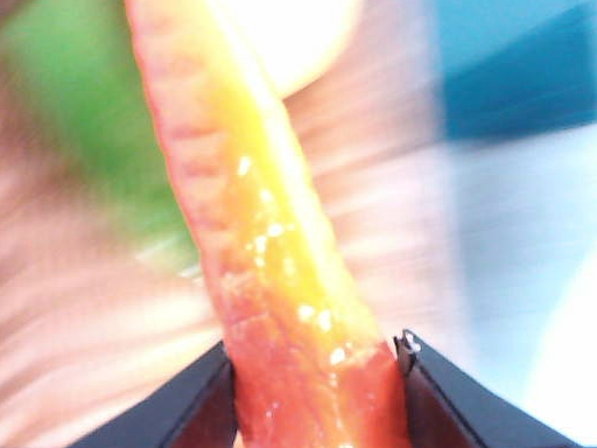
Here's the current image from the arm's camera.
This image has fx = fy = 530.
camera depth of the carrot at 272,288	0.110 metres.
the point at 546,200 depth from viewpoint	0.370 metres.
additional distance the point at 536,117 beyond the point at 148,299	0.125 metres.
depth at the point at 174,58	0.117 metres.
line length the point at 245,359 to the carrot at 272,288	0.017 metres.
